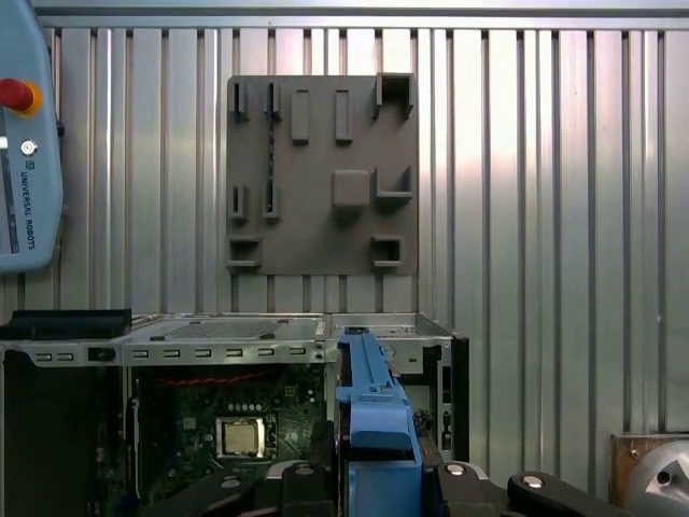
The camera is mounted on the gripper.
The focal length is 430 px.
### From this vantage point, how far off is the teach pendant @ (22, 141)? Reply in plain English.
Looks like 42.6 centimeters.

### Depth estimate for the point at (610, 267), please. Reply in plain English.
The depth is 47.1 centimeters.

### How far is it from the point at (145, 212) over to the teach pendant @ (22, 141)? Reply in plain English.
Just about 13.3 centimeters.

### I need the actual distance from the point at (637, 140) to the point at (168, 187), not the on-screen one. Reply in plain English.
My estimate is 52.6 centimeters.

